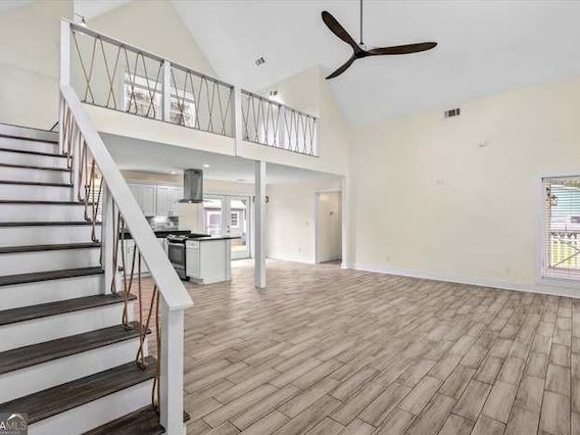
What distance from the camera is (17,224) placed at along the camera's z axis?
2195 millimetres

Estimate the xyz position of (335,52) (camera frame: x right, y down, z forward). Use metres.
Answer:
(0.95, -3.43, 6.34)

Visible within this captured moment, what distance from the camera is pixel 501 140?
18.4 feet

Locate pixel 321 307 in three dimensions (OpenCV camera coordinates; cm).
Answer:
(45, 130, 437)

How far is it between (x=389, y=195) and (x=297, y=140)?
2.52m

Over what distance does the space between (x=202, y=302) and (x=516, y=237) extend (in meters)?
5.52

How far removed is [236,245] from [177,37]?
5.91 m

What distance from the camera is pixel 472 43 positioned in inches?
199

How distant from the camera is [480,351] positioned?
2959mm

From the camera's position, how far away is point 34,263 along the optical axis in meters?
2.03

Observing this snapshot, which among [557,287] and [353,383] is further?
[557,287]

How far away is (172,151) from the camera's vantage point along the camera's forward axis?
467 cm

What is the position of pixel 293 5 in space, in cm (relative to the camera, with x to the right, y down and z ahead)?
(7, -407, 586)

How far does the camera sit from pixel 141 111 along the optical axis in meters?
6.95

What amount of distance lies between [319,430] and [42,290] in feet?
6.22

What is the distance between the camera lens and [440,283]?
6025mm

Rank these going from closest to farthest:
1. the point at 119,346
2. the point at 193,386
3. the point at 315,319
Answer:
the point at 119,346 < the point at 193,386 < the point at 315,319

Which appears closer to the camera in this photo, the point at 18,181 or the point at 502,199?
the point at 18,181

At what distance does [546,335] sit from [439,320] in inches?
42.3

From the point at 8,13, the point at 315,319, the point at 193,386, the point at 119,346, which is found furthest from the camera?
the point at 8,13

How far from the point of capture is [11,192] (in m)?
2.51

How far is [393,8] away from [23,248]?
5.86 m

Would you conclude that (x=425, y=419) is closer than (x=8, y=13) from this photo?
Yes
